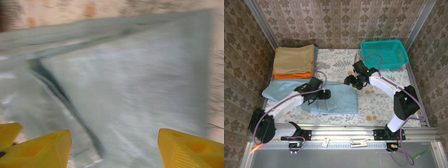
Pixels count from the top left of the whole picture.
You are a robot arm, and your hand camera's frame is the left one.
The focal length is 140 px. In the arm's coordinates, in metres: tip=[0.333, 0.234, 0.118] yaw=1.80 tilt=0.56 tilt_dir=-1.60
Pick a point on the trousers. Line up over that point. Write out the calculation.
Trousers: pixel (133, 88)
Where the gripper would land: (154, 91)
Offset right in the picture ≈ -0.029 m
Offset up in the picture ≈ 0.000 m
Picture right, in the arm's axes = (cos(yaw), sin(yaw)) = (cos(1.80), sin(1.80)) = (-0.227, 0.974)
Picture up, in the arm's axes = (-sin(yaw), cos(yaw)) = (-0.974, -0.227)
Move = offset right * picture right + offset up * picture up = -0.029 * (-0.227, 0.974) + 0.000 * (-0.974, -0.227) = (0.007, -0.028) m
New position = tip + move = (0.333, 0.234) + (0.007, -0.028) = (0.340, 0.206) m
Distance to move = sqrt(0.007^2 + (-0.028)^2) = 0.029 m
Already lined up (within 0.02 m)? 0.029 >= 0.02, so no
